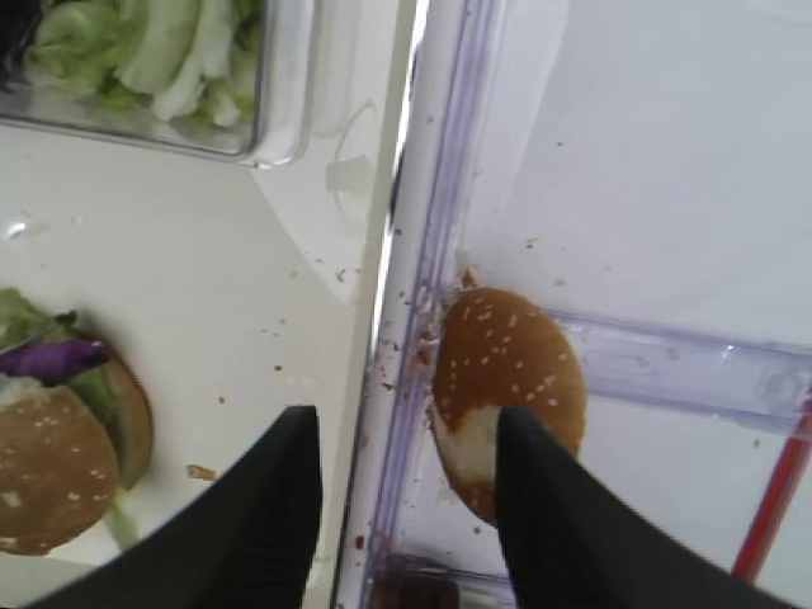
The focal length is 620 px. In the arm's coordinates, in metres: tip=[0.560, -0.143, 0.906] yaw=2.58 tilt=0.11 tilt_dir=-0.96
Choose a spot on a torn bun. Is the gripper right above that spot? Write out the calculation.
Torn bun: at (508, 392)
Where the gripper would land: (442, 257)
Offset right in the image ~ 0.024 m
Offset up in the image ~ -0.023 m
Image right, in the arm's axes = (cos(yaw), sin(yaw)) = (cos(2.58), sin(2.58)) = (-0.846, 0.533)
Image up, in the arm's axes = (-sin(yaw), cos(yaw)) = (-0.533, -0.846)
Move = offset right * image right + offset up * image up = 0.024 * (-0.846, 0.533) + (-0.023) * (-0.533, -0.846) = (-0.008, 0.032) m
Goal = tip + move = (0.560, -0.143) + (-0.008, 0.032) = (0.552, -0.111) m
Distance to move = sqrt((-0.008)**2 + 0.032**2) = 0.033 m
Lined up (within 0.02 m)? 0.033 >= 0.02, so no
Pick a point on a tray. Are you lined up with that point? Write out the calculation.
Tray: at (253, 293)
Where the gripper would land: (442, 257)
Offset right in the image ~ -0.078 m
Offset up in the image ~ -0.017 m
Image right, in the arm's axes = (cos(yaw), sin(yaw)) = (cos(2.58), sin(2.58)) = (-0.846, 0.533)
Image up, in the arm's axes = (-sin(yaw), cos(yaw)) = (-0.533, -0.846)
Move = offset right * image right + offset up * image up = -0.078 * (-0.846, 0.533) + (-0.017) * (-0.533, -0.846) = (0.075, -0.027) m
Goal = tip + move = (0.560, -0.143) + (0.075, -0.027) = (0.635, -0.170) m
Distance to move = sqrt(0.075**2 + (-0.027)**2) = 0.080 m
Lined up (within 0.02 m)? 0.080 >= 0.02, so no
